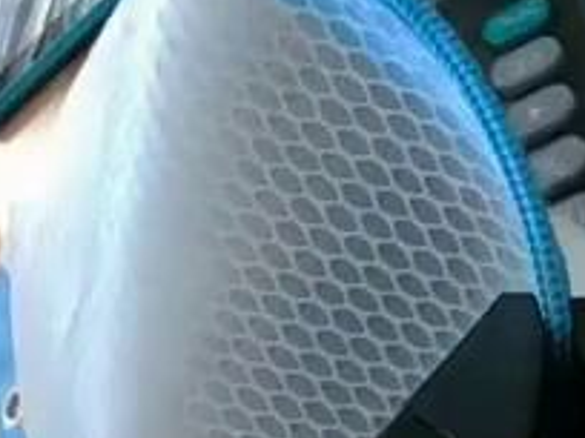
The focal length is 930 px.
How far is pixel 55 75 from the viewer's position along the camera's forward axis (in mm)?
385

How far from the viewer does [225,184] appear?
0.123m

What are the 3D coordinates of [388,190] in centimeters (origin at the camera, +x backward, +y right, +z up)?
(-11.5, 1.2, 0.4)

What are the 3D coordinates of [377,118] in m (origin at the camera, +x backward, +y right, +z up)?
(-0.114, 0.011, 0.012)

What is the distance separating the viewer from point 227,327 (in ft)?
0.414

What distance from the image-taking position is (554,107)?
18.9cm

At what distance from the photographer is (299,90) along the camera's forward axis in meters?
0.117

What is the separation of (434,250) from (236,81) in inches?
1.29

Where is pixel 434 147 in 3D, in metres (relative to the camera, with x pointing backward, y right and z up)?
(-0.111, 0.017, 0.009)

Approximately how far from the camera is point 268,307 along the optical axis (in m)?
0.124

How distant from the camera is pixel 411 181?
11.4cm

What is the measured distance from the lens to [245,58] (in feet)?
0.390

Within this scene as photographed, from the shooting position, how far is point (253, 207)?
12.2 centimetres
